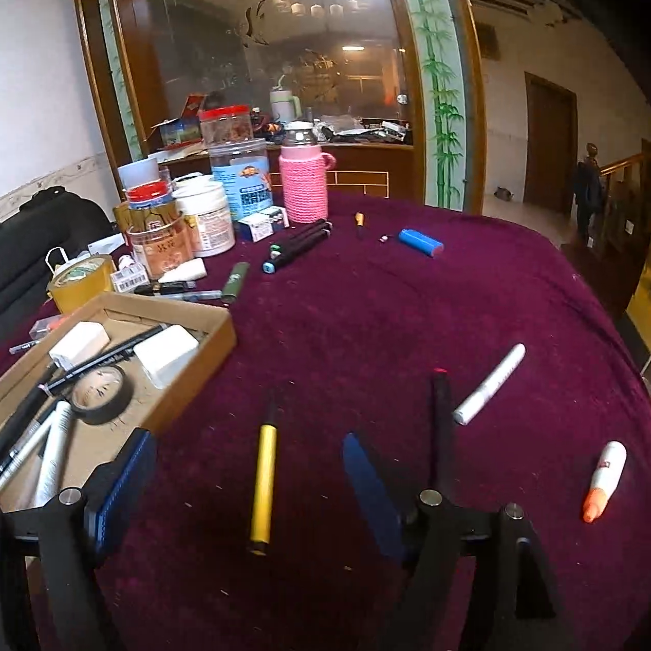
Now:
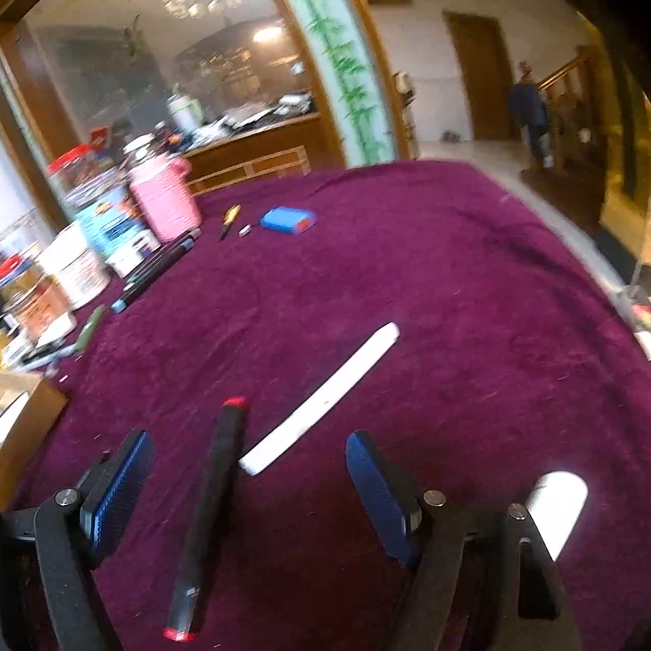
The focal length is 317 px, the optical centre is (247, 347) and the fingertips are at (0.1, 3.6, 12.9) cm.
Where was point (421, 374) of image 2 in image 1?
[541, 381]
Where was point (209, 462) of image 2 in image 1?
[444, 408]
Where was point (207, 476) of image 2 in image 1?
[445, 417]
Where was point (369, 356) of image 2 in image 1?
[511, 361]
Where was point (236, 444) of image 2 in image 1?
[448, 401]
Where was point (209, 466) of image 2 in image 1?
[444, 411]
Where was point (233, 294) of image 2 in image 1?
[398, 291]
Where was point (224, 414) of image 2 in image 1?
[438, 378]
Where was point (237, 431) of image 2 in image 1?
[448, 392]
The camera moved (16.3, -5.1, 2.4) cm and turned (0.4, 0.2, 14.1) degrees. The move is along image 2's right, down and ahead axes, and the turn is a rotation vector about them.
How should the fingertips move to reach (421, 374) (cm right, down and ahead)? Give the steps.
In image 1: (541, 381)
Lens distortion: too large to triangulate
Estimated depth ≈ 17.1 cm
Right of the camera ≈ 10.5 cm
Down from the camera ≈ 1.6 cm
Offset = (right, down, depth) - fingertips = (10.5, 1.6, 17.1) - (0.1, 3.6, 12.9) = (10.4, -2.0, 4.2) cm
Between the fingers? no
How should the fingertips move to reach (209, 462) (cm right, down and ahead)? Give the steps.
In image 1: (444, 408)
Lens distortion: too large to triangulate
Estimated depth ≈ 16.7 cm
Right of the camera ≈ -2.1 cm
Down from the camera ≈ 6.4 cm
Offset = (right, down, depth) - fingertips = (-2.1, 6.4, 16.7) - (0.1, 3.6, 12.9) = (-2.2, 2.8, 3.8) cm
Between the fingers? no
